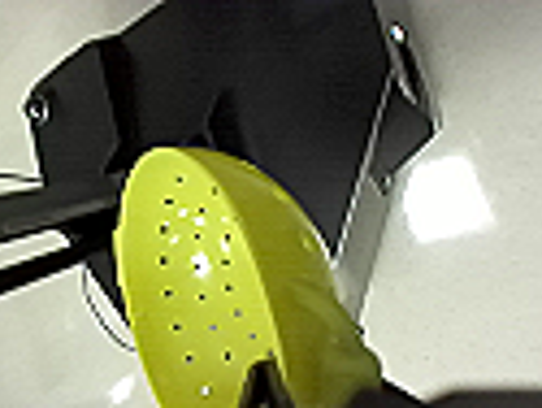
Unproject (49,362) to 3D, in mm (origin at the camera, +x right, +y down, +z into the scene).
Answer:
(-781, 560, 1350)

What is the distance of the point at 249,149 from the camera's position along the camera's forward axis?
49.5 centimetres

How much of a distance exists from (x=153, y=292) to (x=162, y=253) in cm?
2.1

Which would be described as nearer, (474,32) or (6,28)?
(474,32)

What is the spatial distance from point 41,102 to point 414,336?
824 mm

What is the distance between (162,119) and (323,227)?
32.7 cm

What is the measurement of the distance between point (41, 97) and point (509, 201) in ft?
2.724

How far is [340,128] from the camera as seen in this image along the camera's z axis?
44.3 centimetres

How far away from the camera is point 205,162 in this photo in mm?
163

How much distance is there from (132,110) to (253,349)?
55.3 centimetres

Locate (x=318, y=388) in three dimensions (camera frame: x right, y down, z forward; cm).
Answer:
(1.4, 5.5, 11.8)

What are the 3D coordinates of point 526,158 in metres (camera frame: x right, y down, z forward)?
(0.413, -0.074, 0.651)

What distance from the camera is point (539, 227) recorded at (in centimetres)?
66.4

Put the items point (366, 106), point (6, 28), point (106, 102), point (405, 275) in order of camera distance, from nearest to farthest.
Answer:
point (366, 106) → point (106, 102) → point (405, 275) → point (6, 28)

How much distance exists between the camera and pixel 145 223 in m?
0.204

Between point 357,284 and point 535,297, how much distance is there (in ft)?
1.169

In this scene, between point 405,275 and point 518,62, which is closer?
point 518,62

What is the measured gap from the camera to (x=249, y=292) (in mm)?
192

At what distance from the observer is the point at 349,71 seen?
43.6 centimetres

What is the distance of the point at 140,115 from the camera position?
0.643 metres

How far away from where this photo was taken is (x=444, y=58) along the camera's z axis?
2.180 ft

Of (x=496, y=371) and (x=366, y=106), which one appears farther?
(x=496, y=371)

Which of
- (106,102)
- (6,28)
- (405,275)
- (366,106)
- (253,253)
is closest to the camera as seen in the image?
(253,253)
